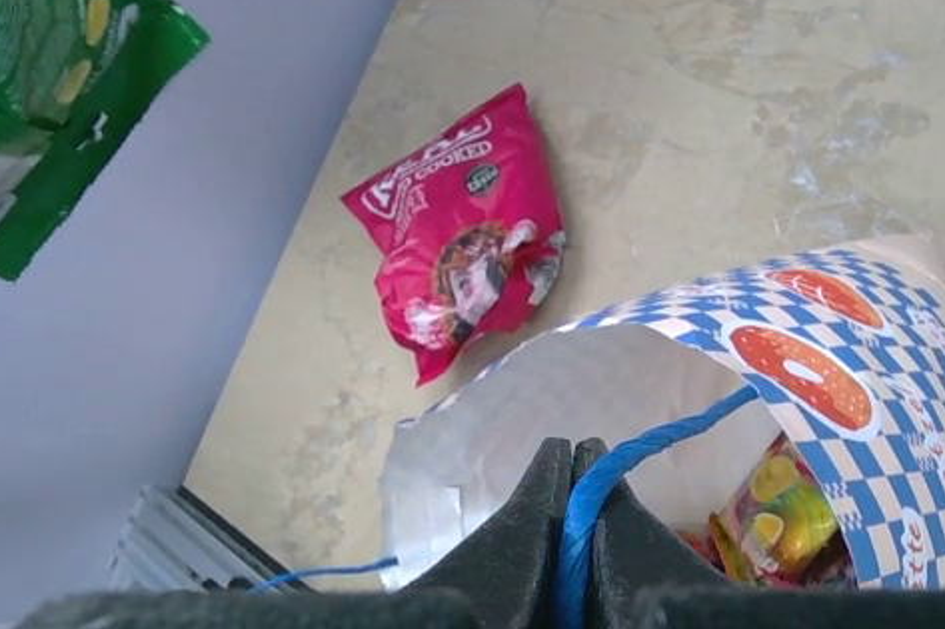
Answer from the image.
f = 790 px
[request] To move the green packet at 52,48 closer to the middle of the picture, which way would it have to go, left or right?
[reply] right
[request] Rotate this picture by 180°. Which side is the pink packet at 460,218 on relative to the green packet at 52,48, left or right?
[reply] left
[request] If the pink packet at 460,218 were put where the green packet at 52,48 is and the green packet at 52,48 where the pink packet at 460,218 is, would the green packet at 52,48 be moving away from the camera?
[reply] yes
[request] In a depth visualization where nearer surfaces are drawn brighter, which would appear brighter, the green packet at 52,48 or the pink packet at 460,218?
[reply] the green packet
